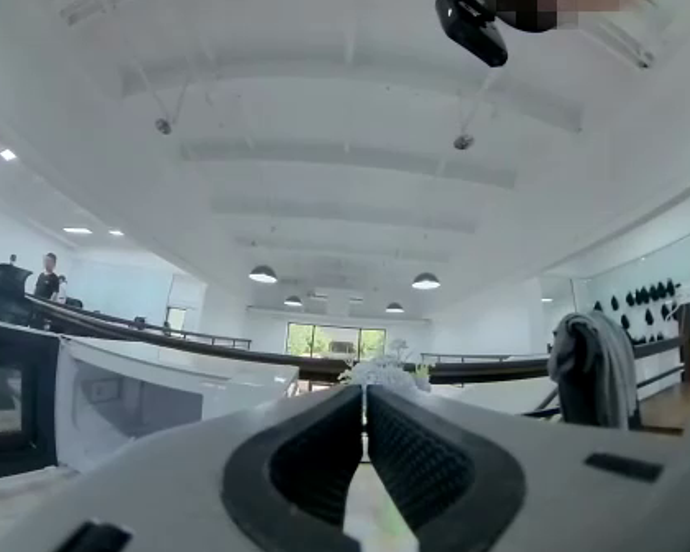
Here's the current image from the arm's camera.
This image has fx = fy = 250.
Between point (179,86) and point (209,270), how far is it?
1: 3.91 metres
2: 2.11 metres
1

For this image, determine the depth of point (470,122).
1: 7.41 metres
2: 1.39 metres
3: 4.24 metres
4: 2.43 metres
4

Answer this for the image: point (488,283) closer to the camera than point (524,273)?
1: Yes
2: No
2

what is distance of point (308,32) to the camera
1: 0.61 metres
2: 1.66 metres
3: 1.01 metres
2

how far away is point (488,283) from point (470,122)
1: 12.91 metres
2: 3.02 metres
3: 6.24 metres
2

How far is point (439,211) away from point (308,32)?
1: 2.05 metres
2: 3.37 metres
2

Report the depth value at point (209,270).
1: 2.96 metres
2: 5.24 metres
2

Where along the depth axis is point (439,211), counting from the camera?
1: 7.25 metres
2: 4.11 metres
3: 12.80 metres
2

